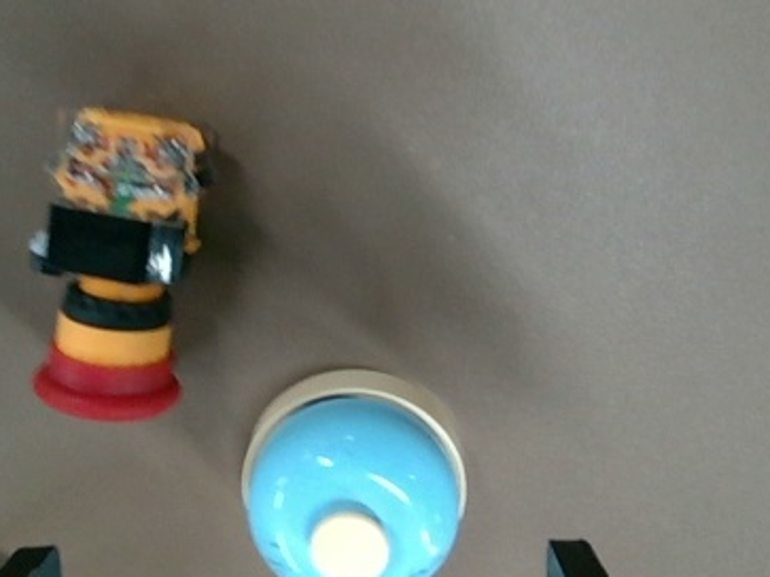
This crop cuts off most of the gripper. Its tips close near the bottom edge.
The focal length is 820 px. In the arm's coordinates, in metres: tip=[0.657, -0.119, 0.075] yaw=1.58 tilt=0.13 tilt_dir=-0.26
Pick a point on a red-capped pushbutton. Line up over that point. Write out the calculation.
Red-capped pushbutton: pixel (117, 255)
Spot straight below the gripper: (322, 439)
Gap right in the image ≈ -0.050 m
Gap up in the image ≈ 0.049 m
Image right, in the arm's axes = (cos(yaw), sin(yaw)) = (cos(1.58), sin(1.58)) = (-0.009, 1.000)
Image up, in the arm's axes = (-sin(yaw), cos(yaw)) = (-1.000, -0.009)
Move = gap right · image right + gap up · image up = -0.050 · (-0.009, 1.000) + 0.049 · (-1.000, -0.009) = (-0.049, -0.050) m
Target = tip + move = (0.657, -0.119) + (-0.049, -0.050) = (0.608, -0.169) m
Distance to move = √((-0.049)² + (-0.050)²) = 0.070 m
Lined up to begin with (within 0.02 m)? 0.070 ≥ 0.02, so no
